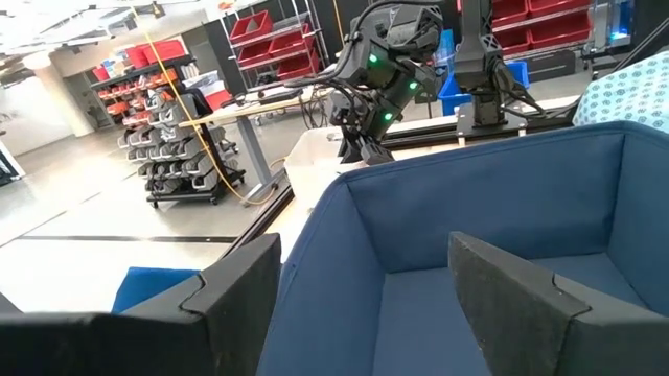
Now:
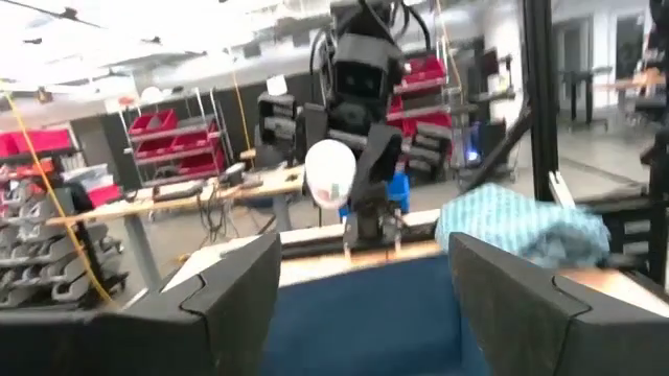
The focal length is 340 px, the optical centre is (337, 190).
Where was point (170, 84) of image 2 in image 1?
out of view
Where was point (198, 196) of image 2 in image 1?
[299, 97]
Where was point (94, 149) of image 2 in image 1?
[204, 58]
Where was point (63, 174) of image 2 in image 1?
[184, 82]
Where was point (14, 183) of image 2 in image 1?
[150, 91]
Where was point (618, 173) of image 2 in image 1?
out of view
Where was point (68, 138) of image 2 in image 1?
[182, 48]
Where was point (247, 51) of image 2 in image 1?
out of view
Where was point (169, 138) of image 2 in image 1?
[267, 42]
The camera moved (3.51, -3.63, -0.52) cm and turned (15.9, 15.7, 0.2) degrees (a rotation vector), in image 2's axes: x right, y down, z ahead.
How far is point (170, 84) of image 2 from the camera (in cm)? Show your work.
In image 1: out of view, so can't triangulate
Estimated depth: about 485.8 cm
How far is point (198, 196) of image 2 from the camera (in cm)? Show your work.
In image 1: (299, 97)
Lens distortion: small
With the camera's turn undone = (299, 97) rotated by (-15.9, -15.7, -0.2) degrees = (202, 191)
Disparity in y = 191 - 196 = -5 px, too small to triangulate
Estimated depth: about 214.0 cm
